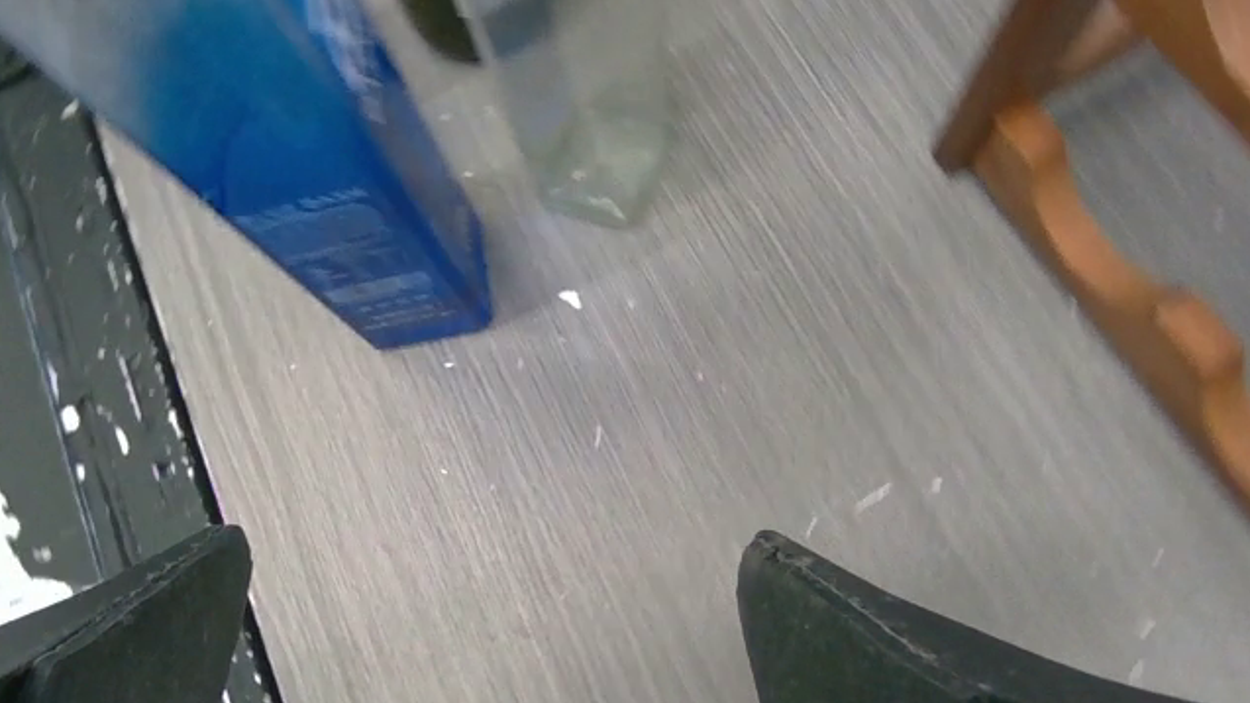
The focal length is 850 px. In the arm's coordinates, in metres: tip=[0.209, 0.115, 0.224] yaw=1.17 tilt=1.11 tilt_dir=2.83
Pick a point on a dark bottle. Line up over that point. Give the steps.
Dark bottle: pixel (422, 4)
Where the gripper would land: (586, 606)
Error right in the image ≈ -0.072 m
Error up in the image ≈ 0.294 m
Image right, in the arm's axes = (cos(yaw), sin(yaw)) = (cos(1.17), sin(1.17)) = (0.390, 0.921)
Image up, in the arm's axes = (-sin(yaw), cos(yaw)) = (-0.921, 0.390)
Move = error right × image right + error up × image up = -0.072 × (0.390, 0.921) + 0.294 × (-0.921, 0.390) = (-0.299, 0.048) m
Goal = tip + move = (0.209, 0.115) + (-0.299, 0.048) = (-0.090, 0.163) m
Distance to move = √((-0.299)² + 0.048²) = 0.303 m
Lined up to begin with (within 0.02 m)? 0.303 ≥ 0.02, so no
